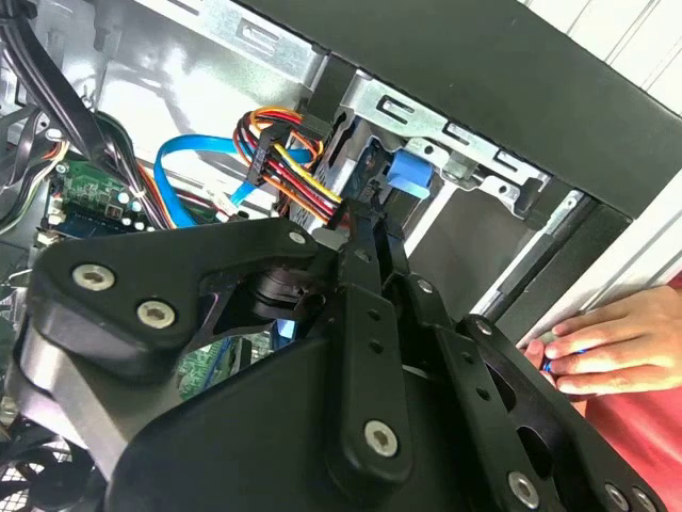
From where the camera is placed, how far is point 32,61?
153 mm

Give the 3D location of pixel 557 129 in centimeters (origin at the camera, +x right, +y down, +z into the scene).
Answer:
(7.3, -4.1, 13.9)

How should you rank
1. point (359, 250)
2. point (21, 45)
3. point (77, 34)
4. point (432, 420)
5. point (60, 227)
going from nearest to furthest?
1. point (432, 420)
2. point (359, 250)
3. point (21, 45)
4. point (77, 34)
5. point (60, 227)

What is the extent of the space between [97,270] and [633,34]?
36.7 cm

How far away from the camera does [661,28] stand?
29.2 centimetres

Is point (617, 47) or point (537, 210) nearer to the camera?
point (537, 210)

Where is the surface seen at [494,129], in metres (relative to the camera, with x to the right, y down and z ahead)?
(0.051, -0.041, 0.138)

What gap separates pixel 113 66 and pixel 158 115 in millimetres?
39

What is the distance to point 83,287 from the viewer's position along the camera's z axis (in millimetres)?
66

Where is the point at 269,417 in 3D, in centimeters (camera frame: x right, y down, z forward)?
(-1.1, 2.6, 6.6)

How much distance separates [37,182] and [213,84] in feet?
0.451

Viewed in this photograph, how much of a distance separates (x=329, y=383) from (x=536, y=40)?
0.116 m

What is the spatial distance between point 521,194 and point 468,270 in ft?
0.253

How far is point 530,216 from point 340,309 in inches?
4.11

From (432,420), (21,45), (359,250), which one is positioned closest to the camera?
(432,420)

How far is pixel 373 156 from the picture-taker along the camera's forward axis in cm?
16.7

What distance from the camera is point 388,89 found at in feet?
0.432

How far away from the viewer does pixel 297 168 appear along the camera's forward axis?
160 mm

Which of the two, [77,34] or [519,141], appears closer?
[519,141]

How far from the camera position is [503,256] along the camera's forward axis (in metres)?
0.207

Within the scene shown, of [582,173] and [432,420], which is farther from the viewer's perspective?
[582,173]

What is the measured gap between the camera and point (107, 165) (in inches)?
8.94

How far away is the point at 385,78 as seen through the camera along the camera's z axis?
0.416 feet
